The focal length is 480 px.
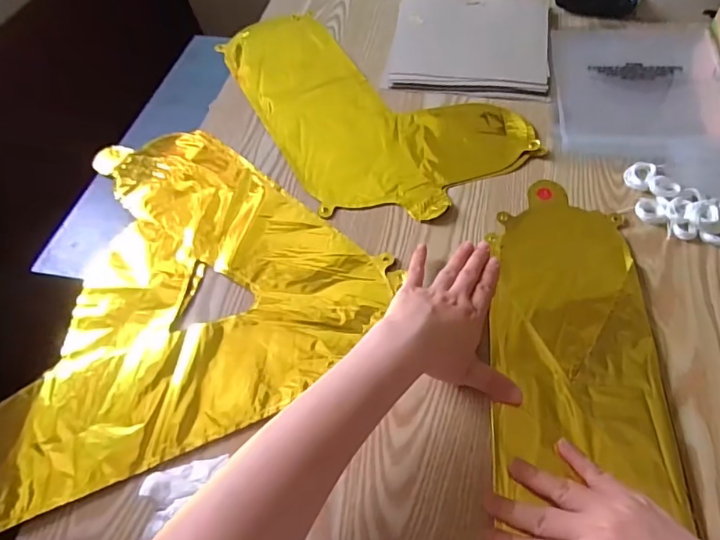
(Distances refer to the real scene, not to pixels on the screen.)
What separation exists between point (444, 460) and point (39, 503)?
0.301 m

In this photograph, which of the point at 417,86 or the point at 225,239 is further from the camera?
the point at 417,86

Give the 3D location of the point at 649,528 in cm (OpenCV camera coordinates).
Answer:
(18.1, 16.0, 28.4)

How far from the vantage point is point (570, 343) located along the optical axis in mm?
388

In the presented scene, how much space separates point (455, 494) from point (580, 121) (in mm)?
418

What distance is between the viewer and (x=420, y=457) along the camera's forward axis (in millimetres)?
367

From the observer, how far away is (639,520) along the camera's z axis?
0.288 meters

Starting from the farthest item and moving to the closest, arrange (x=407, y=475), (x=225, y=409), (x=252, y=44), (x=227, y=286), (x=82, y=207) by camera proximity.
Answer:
(x=252, y=44), (x=82, y=207), (x=227, y=286), (x=225, y=409), (x=407, y=475)

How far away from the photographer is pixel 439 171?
50.9cm

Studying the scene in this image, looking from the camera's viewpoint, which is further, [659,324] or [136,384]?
[136,384]

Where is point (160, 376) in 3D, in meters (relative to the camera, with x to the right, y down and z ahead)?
(-0.164, 0.088, 0.436)

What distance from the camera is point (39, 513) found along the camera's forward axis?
0.390 metres

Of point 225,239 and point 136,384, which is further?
point 225,239

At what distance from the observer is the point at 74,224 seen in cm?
56.6

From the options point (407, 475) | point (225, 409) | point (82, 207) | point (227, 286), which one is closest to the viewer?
point (407, 475)

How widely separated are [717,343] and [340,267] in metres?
0.336

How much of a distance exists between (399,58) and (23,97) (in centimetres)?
72.0

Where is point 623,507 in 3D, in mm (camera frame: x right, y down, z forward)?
(172, 154, 299)

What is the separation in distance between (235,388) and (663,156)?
1.595 feet

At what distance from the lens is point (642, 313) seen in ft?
1.279

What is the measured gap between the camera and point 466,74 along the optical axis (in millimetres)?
583

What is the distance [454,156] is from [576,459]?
1.055 ft

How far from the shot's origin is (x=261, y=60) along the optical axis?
642 millimetres
